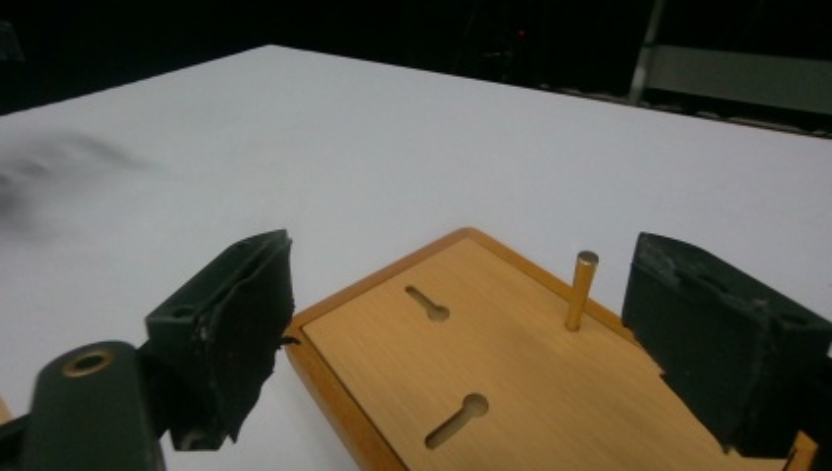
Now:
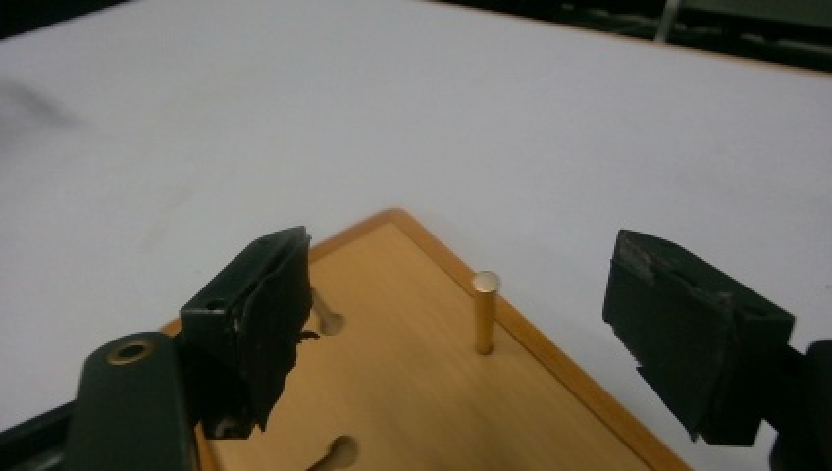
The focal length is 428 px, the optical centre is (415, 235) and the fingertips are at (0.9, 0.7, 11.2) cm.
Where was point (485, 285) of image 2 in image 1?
[587, 259]
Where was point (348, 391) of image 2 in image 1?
[466, 361]
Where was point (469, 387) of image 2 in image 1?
[567, 354]
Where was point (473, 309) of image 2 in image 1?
[557, 298]
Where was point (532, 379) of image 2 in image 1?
[617, 348]
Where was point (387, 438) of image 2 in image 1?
[510, 394]
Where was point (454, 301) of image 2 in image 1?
[537, 293]
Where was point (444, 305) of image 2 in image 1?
[529, 296]
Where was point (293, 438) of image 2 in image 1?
[430, 396]
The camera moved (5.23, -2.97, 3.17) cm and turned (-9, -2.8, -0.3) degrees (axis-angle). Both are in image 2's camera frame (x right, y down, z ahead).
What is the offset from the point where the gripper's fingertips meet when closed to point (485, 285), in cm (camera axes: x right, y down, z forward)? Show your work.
Match in image 1: (587, 259)
Lens distortion: small
With the camera's turn undone = (587, 259) rotated by (9, 2.8, 0.3) degrees = (613, 192)
Parallax in x = 613 - 485 = 128 px
Pixels from centre = 613 - 415 = 198 px
Depth = (focal length × move right - pixels from centre × move ahead) / parallax = (428 × 5.23 - 198 × 3.17) / 128 = (2238.44 - 627.66) / 128 = 1610.78 / 128 = 12.6 cm
Right of the camera = (x - centre x) × depth / focal length = (485 - 415) × 12.6 / 428 = 2.1 cm
Down from the camera = (y - centre y) × depth / focal length = (285 - 235) × 12.6 / 428 = 1.5 cm
Offset = (right, down, depth) - fingertips = (2.1, 1.5, 12.6) - (0.9, 0.7, 11.2) = (1.2, 0.8, 1.4) cm
Would closing now pinch that exact spot? maybe
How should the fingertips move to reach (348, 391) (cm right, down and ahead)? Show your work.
Match in image 1: (466, 361)
Lens distortion: small
With the camera's turn undone = (466, 361) rotated by (9, 2.8, 0.3) degrees = (485, 292)
Parallax in x = 485 - 348 = 137 px
Pixels from centre = 485 - 415 = 70 px
Depth = (focal length × move right - pixels from centre × move ahead) / parallax = (428 × 5.23 - 70 × 3.17) / 137 = (2238.44 - 221.9) / 137 = 2016.54 / 137 = 14.7 cm
Right of the camera = (x - centre x) × depth / focal length = (348 - 415) × 14.7 / 428 = -2.3 cm
Down from the camera = (y - centre y) × depth / focal length = (391 - 235) × 14.7 / 428 = 5.4 cm
Offset = (right, down, depth) - fingertips = (-2.3, 5.4, 14.7) - (0.9, 0.7, 11.2) = (-3.2, 4.7, 3.5) cm
Would closing now pinch that exact spot? no
